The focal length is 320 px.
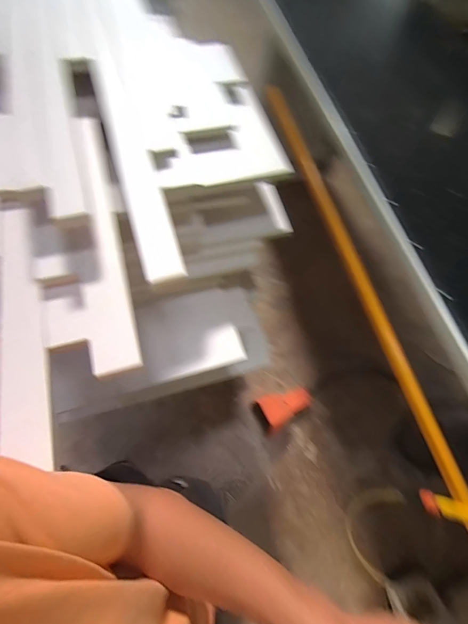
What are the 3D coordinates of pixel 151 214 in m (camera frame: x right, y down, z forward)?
(-0.122, -0.143, 0.478)

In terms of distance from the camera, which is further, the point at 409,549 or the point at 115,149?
the point at 409,549

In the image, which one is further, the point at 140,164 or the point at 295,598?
the point at 140,164

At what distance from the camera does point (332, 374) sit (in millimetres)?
1460

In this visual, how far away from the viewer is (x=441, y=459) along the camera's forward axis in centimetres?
74.3

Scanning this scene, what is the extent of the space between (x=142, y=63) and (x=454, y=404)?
5.405 ft

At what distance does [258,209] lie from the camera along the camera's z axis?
0.77 m

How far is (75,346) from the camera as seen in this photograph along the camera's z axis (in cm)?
37.9

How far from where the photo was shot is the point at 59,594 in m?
0.20

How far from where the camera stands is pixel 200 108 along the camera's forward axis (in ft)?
2.26

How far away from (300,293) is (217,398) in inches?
23.89

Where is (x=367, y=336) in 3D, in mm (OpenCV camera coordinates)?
(566, 105, 1376)

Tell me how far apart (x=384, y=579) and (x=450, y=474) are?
0.76 metres

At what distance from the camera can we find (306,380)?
1538 millimetres

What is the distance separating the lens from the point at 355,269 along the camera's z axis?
853 millimetres

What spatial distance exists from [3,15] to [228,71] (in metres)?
0.55

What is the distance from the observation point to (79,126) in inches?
19.00

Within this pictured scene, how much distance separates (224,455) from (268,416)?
0.954ft

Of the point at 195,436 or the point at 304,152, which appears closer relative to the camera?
the point at 304,152

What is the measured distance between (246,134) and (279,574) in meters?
0.73

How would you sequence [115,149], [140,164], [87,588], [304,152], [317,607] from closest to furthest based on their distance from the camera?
[87,588], [317,607], [115,149], [140,164], [304,152]

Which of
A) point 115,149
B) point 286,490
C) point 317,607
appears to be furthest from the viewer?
point 286,490

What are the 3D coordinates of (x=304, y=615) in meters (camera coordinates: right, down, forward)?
(0.065, 0.283, 0.303)
